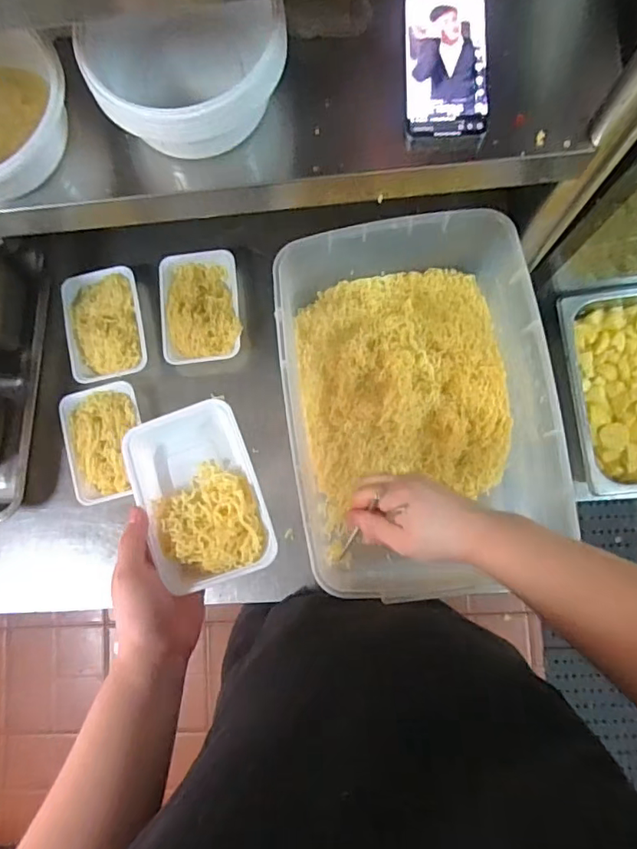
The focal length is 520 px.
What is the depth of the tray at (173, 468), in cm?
49.4
